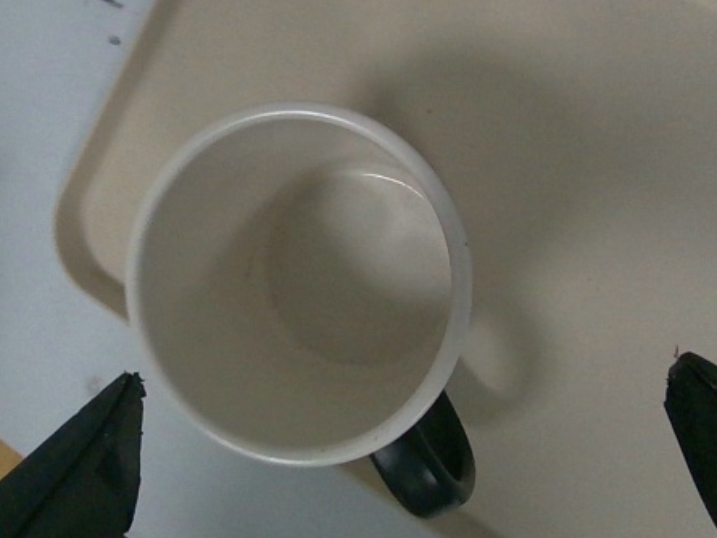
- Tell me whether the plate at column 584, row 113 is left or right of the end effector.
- Should be right.
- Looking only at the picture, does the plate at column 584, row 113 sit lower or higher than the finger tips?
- In the picture, the plate at column 584, row 113 appears higher than the finger tips.
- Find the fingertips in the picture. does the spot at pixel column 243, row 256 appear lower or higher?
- In the picture, the spot at pixel column 243, row 256 appears higher than the fingertips.
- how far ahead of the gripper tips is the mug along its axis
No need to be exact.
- 13 cm along the approach axis.
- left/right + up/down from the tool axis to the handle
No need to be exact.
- Roughly 2 cm right and 8 cm down.
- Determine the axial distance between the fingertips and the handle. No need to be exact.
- It's 5 cm.
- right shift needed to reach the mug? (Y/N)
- N
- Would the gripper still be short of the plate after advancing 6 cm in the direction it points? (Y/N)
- Y
